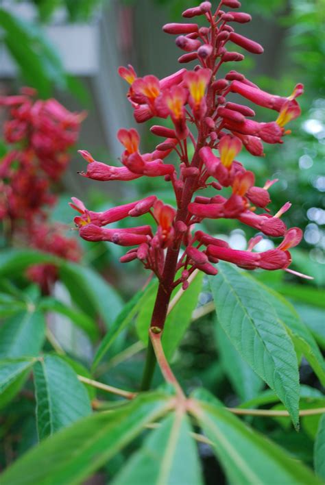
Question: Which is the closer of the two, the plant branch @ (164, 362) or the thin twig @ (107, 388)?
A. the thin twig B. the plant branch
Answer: B

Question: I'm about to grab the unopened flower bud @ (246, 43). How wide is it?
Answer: 0.2 inches.

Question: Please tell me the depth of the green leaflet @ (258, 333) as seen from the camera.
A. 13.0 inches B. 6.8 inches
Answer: A

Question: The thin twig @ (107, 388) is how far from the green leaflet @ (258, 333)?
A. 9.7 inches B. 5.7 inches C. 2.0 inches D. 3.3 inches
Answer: D

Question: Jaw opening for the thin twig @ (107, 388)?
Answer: 0.1 inches.

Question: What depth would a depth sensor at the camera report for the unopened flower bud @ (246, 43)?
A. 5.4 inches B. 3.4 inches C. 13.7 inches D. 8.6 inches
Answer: C

